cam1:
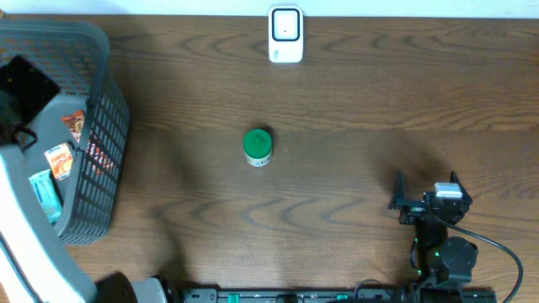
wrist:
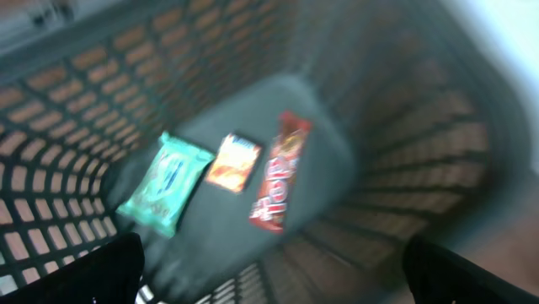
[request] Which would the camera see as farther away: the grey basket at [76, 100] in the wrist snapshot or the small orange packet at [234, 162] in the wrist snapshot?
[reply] The more distant is the small orange packet.
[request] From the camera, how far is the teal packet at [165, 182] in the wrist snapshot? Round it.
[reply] Close to 38 centimetres.
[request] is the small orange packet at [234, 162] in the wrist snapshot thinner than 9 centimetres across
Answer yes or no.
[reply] Yes
